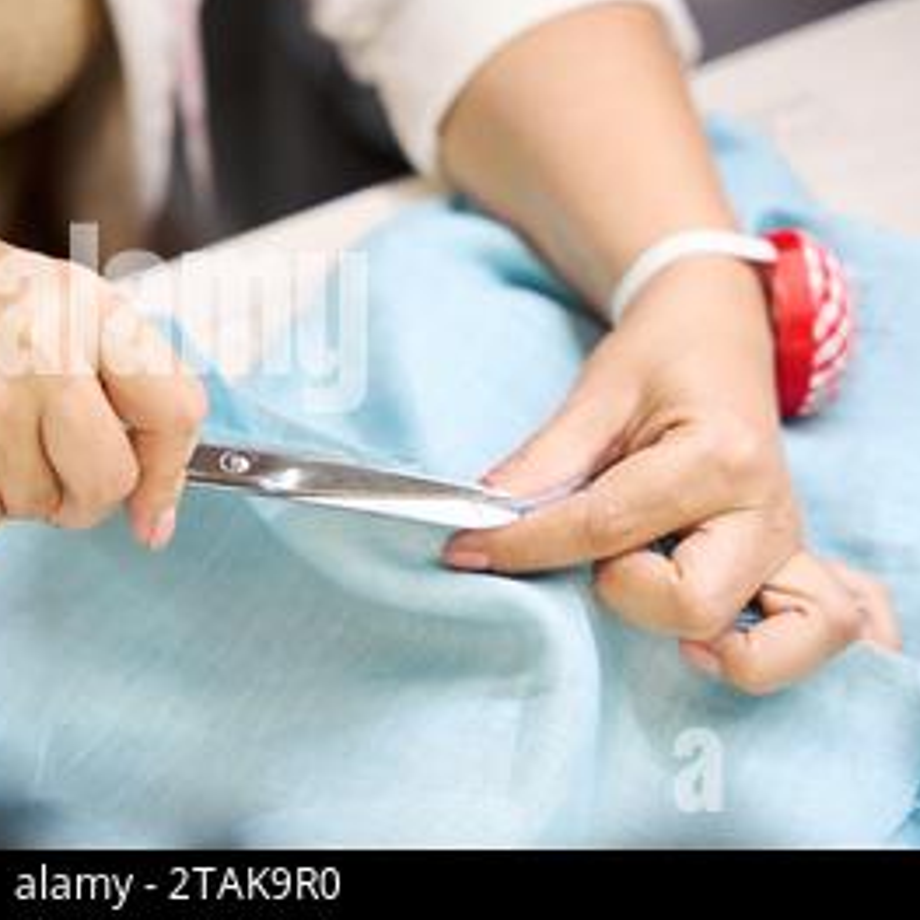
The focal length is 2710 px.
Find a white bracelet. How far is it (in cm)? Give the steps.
Pixel: (680, 253)
Opposite edges: (610, 299), (764, 239)
Apparent size = sqrt((764 - 610)^2 + (299 - 239)^2) = 165 px
Physical size ≈ 5.2 cm
Depth = focal length * physical size / apparent size = 2710 * 5.2 / 165 = 85.4 cm
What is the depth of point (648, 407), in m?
0.816
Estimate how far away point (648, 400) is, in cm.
81.8
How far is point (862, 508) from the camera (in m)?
0.820
